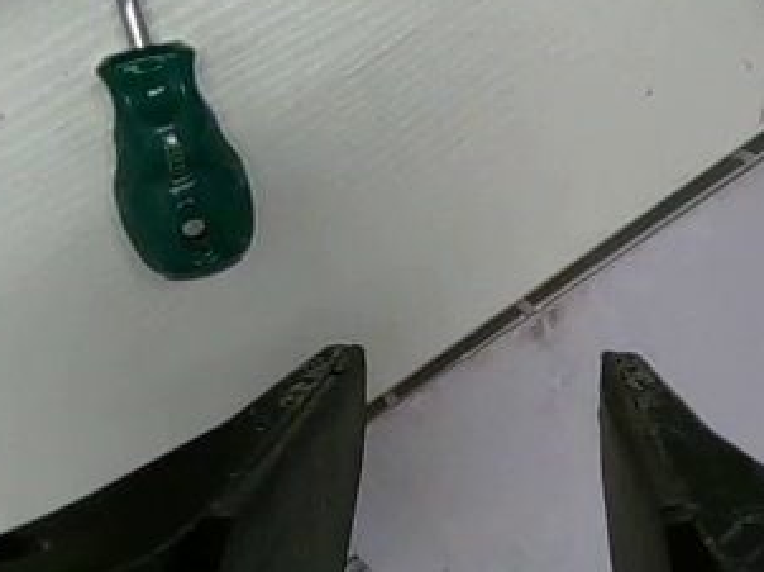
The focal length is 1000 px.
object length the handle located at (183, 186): 59 mm
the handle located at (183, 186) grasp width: 29 mm
